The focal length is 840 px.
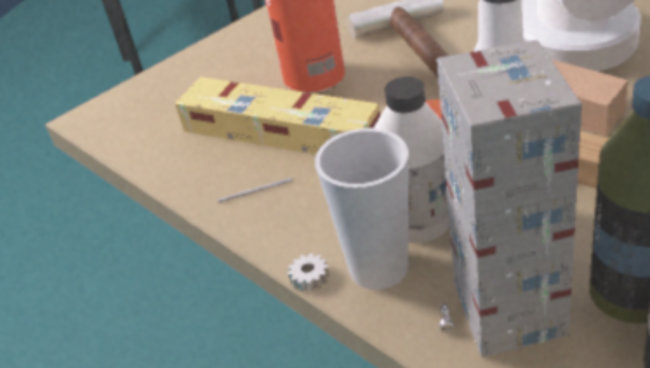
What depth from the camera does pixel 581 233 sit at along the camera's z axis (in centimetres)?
66.7

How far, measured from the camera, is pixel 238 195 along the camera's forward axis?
2.514 feet

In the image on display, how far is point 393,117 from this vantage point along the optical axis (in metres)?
0.628

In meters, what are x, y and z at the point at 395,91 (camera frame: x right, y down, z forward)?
(0.052, -0.069, 0.621)

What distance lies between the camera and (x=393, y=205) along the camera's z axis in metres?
0.598

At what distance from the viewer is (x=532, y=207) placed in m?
0.505

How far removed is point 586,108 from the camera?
0.750 meters

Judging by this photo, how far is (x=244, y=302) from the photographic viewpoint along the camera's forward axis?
1967mm

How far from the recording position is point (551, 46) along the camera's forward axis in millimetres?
826

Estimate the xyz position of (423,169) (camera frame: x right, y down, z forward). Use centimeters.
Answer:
(7.5, -1.1, 63.9)

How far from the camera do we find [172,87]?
0.924 meters

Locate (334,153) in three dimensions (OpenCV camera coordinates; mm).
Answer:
(7, -23, 625)
